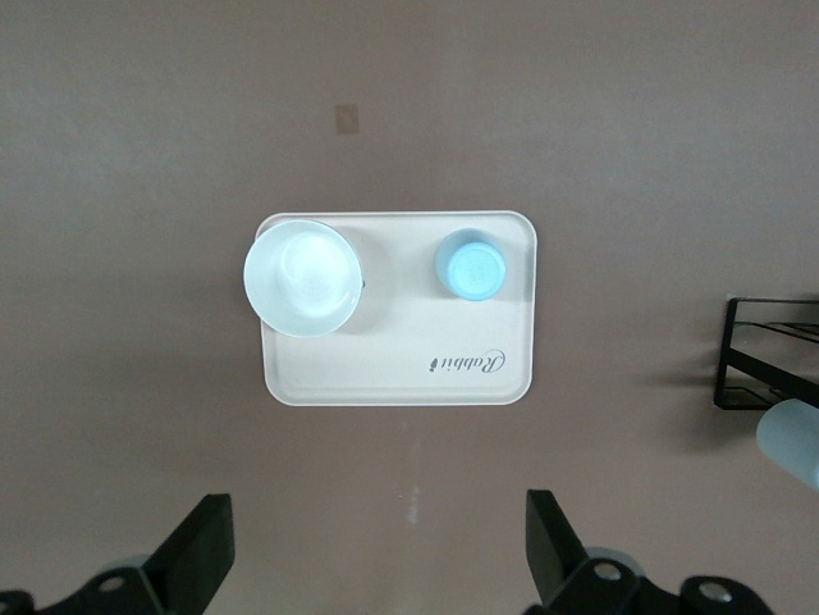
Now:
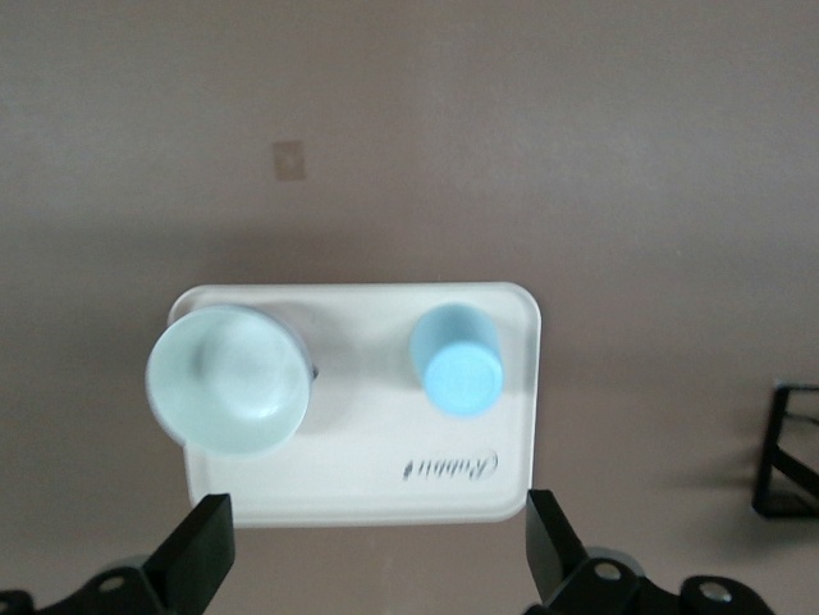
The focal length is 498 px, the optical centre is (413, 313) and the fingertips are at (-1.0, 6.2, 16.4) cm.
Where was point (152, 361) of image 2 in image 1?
[245, 265]
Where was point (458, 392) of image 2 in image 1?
[472, 282]
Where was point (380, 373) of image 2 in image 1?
[413, 285]
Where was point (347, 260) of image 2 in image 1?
[389, 194]
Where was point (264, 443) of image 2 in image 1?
[325, 329]
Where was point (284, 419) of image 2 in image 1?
[341, 312]
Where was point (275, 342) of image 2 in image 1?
[336, 253]
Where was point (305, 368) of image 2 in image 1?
[357, 272]
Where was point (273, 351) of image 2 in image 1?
[333, 262]
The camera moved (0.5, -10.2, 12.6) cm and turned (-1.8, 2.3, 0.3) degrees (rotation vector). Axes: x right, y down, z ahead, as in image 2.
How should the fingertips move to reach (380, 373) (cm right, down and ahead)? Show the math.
In image 1: (413, 285)
Lens distortion: small
Corrected for the turn = (413, 285) rotated by (1.8, -2.3, -0.3) degrees = (393, 269)
Disparity in y = 269 − 373 = -104 px
Pixels from centre = 269 − 313 = -44 px
Depth = (focal length × move down − pixels from centre × move ahead) / disparity = (498 × (-10.2) − (-44) × 12.6) / (-104) = (-5079.6 − (-554.4)) / (-104) = -4525.2 / (-104) = 43.5 cm
Right of the camera = (x − centre x) × depth / focal length = (380 − 413) × 43.5 / 498 = -2.9 cm
Down from the camera = (y − centre y) × depth / focal length = (373 − 313) × 43.5 / 498 = 5.2 cm
From the fingertips = (right, down, depth) − fingertips = (-2.9, 5.2, 43.5) − (-1.0, 6.2, 16.4) = (-1.9, -1.0, 27.1) cm
Between the fingers? no
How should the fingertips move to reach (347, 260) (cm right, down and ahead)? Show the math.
In image 1: (389, 194)
Lens distortion: small
Corrected for the turn = (389, 194) rotated by (1.8, -2.3, -0.3) degrees = (368, 177)
Disparity in y = 177 − 260 = -83 px
Pixels from centre = 177 − 313 = -136 px
Depth = (focal length × move down − pixels from centre × move ahead) / disparity = (498 × (-10.2) − (-136) × 12.6) / (-83) = (-5079.6 − (-1713.6)) / (-83) = -3366 / (-83) = 40.6 cm
Right of the camera = (x − centre x) × depth / focal length = (347 − 413) × 40.6 / 498 = -5.4 cm
Down from the camera = (y − centre y) × depth / focal length = (260 − 313) × 40.6 / 498 = -4.3 cm
From the fingertips = (right, down, depth) − fingertips = (-5.4, -4.3, 40.6) − (-1.0, 6.2, 16.4) = (-4.4, -10.5, 24.2) cm
Between the fingers? no
